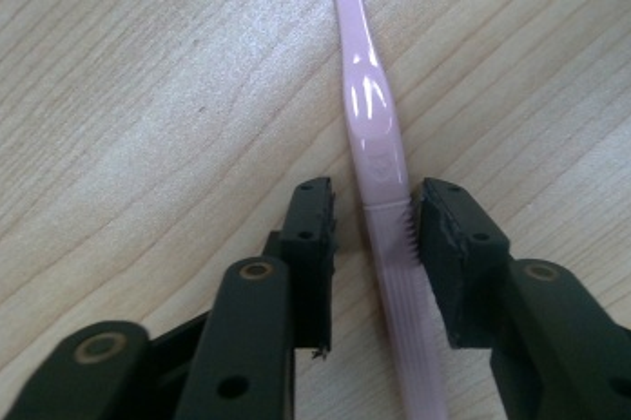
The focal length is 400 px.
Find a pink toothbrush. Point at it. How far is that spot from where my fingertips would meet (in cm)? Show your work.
Where the fingertips would meet: pixel (387, 224), depth ≈ 11.2 cm
Pink toothbrush: pixel (379, 163), depth ≈ 9.2 cm
Ahead = object depth - fingertip depth = 9.2 - 11.2 = -2.0 cm
Right of the fingertips ≈ -0.3 cm
Down from the fingertips ≈ -1.4 cm
Distance = √(ahead² + right² + down²) = √((-2.0)² + (-0.3)² + (-1.4)²) = 2.5 cm
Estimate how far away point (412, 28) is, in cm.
9.8
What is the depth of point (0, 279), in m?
0.11
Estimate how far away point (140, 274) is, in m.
0.11
